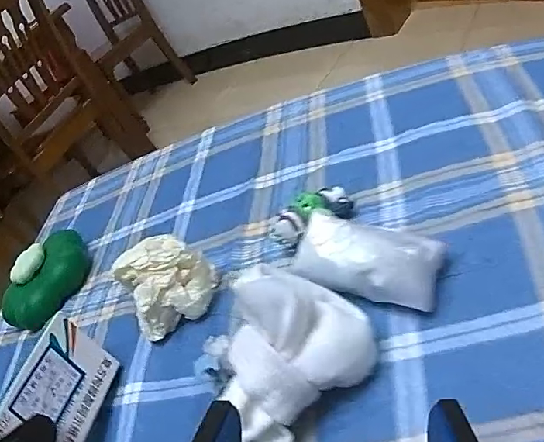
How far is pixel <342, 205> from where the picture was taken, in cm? 26.3cm
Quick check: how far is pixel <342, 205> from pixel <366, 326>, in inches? 3.7in
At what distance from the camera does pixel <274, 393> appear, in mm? 168mm
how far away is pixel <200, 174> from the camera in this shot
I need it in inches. 15.2in
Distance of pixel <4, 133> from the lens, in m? 1.259m
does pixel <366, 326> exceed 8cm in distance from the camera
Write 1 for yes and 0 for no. 1
